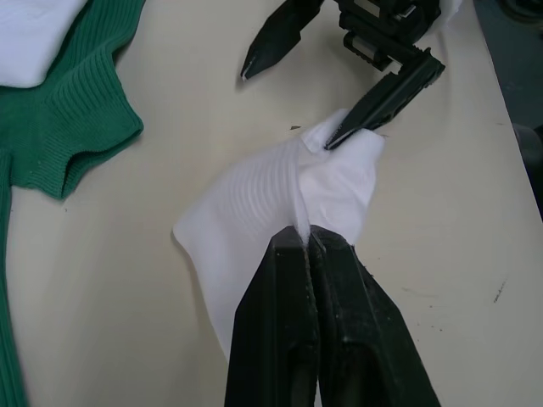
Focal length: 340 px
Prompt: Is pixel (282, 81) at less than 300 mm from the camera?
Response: yes

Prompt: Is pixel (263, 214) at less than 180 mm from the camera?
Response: yes

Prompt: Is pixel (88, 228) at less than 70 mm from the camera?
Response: no

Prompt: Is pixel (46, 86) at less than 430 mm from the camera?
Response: yes

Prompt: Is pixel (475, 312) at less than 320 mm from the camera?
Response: yes

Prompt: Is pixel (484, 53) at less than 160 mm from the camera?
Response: no

